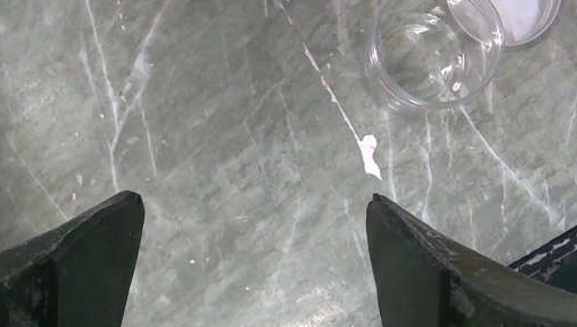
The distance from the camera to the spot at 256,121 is 35.8 centimeters.
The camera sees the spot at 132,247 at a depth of 13.7 centimeters.
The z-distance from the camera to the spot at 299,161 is 35.9 centimeters.
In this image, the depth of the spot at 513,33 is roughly 36.5 centimeters.
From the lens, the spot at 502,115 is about 36.5 centimeters away.
